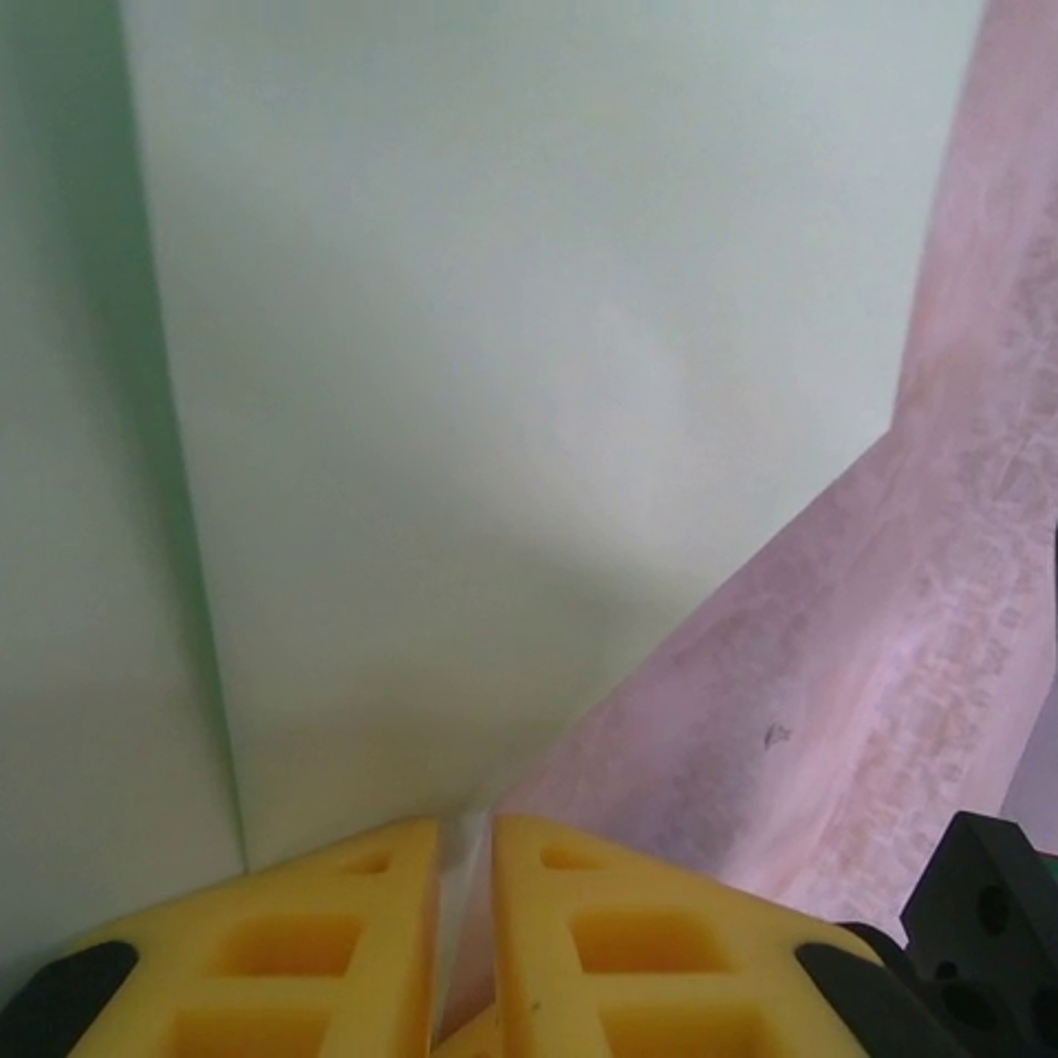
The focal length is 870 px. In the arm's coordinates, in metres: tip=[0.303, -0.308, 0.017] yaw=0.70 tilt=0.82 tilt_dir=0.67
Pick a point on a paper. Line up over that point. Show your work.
Paper: pixel (536, 331)
Going straight down, the gripper lands at: (437, 834)
Offset right in the image: about 0.019 m
Offset up in the image: about 0.052 m
Image right, in the arm's axes = (cos(yaw), sin(yaw)) = (cos(0.70), sin(0.70)) = (0.765, 0.644)
Image up, in the arm's axes = (-sin(yaw), cos(yaw)) = (-0.644, 0.765)
Move = offset right * image right + offset up * image up = 0.019 * (0.765, 0.644) + 0.052 * (-0.644, 0.765) = (-0.019, 0.052) m
Target = tip + move = (0.303, -0.308) + (-0.019, 0.052) = (0.284, -0.256) m
Distance to move = sqrt((-0.019)^2 + 0.052^2) = 0.055 m
Lined up before the move (within 0.02 m)? 0.055 >= 0.02, so no
